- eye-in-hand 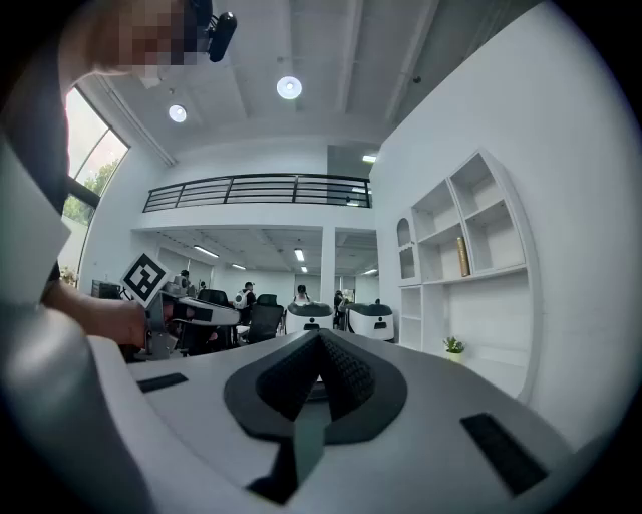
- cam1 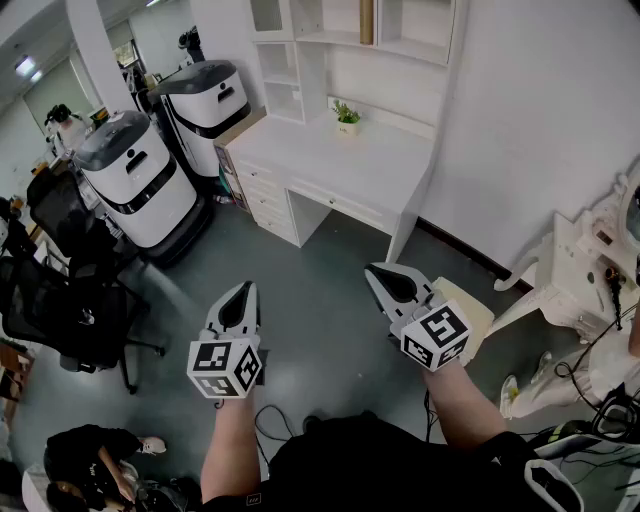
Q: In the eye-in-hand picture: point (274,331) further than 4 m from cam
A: No.
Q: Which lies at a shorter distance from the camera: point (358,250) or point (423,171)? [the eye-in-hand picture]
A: Point (423,171).
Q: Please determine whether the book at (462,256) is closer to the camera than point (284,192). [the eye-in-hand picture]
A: Yes.
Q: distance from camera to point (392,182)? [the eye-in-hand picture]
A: About 2.03 m.
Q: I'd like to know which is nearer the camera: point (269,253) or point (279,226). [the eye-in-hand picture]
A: Point (279,226).
